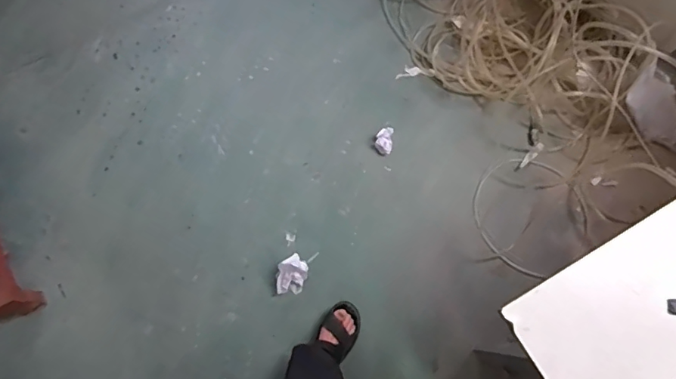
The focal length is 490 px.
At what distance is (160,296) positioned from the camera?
146.6 centimetres

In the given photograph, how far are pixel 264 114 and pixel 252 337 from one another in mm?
689

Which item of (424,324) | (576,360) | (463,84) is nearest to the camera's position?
(576,360)

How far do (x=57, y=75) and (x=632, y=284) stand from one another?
5.751 ft

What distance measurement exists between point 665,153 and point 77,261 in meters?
1.889

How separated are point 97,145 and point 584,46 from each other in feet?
5.086

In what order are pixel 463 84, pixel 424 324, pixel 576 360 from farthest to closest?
pixel 463 84 > pixel 424 324 > pixel 576 360

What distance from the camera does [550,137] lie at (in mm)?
1577

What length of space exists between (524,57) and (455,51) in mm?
225

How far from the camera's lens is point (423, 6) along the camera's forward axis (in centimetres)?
171.3

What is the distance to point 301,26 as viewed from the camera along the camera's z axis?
169.1cm

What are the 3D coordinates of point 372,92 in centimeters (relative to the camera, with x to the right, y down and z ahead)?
(11.2, -31.6, 161.0)

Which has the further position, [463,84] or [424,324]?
[463,84]

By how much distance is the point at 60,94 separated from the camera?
1.647 metres

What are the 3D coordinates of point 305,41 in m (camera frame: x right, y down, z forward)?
(-0.111, -0.501, 1.668)

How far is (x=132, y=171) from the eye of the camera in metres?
1.566

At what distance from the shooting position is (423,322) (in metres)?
1.440

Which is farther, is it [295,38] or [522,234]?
[295,38]

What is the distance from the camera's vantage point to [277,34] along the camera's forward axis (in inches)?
66.10

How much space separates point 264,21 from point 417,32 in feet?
1.720

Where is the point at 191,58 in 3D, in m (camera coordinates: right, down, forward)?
(-0.499, -0.448, 1.688)

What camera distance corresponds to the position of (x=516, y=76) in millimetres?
1572

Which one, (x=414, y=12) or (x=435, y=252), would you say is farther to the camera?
(x=414, y=12)
